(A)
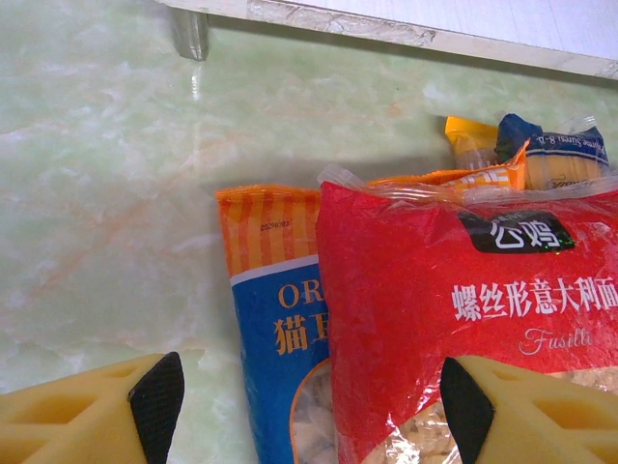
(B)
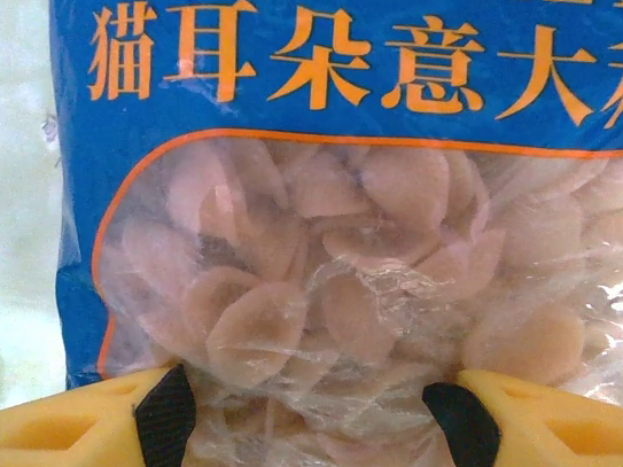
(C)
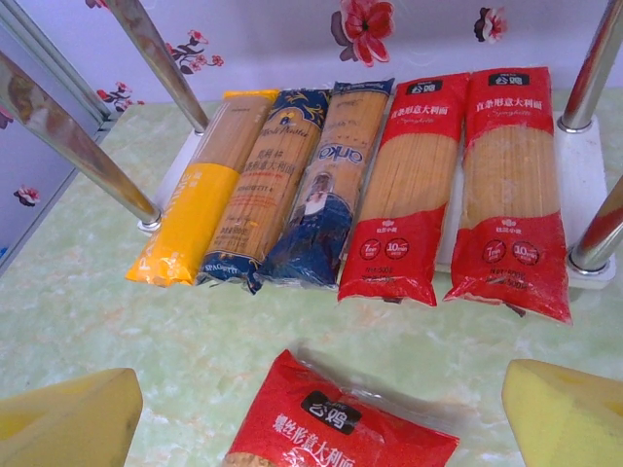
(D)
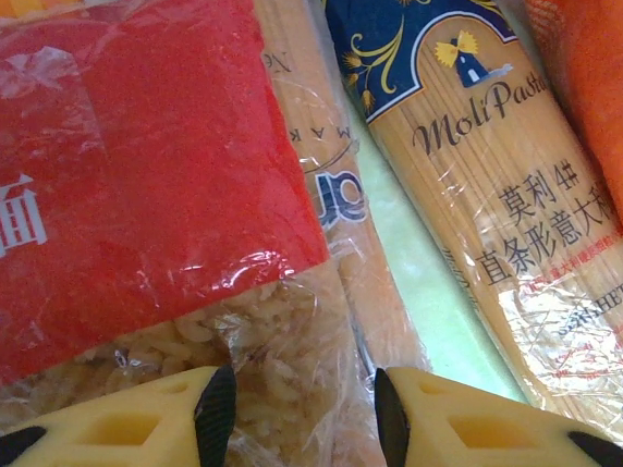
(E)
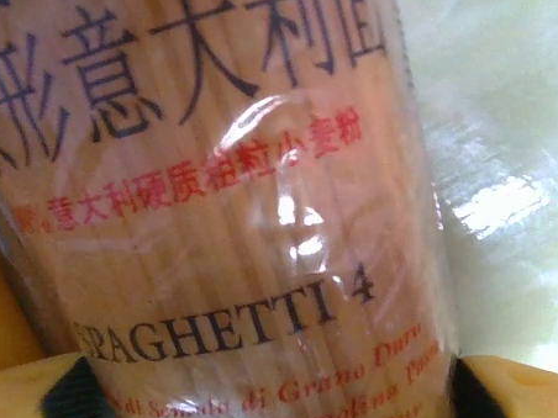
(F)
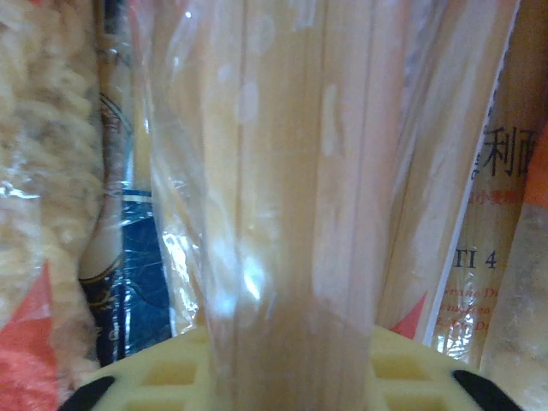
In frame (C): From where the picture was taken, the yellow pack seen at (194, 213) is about 414 mm away.
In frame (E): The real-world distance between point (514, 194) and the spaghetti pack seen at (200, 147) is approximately 65 mm.
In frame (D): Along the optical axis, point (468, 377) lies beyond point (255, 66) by 92 mm.
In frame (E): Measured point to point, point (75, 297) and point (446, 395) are 58 mm apart.
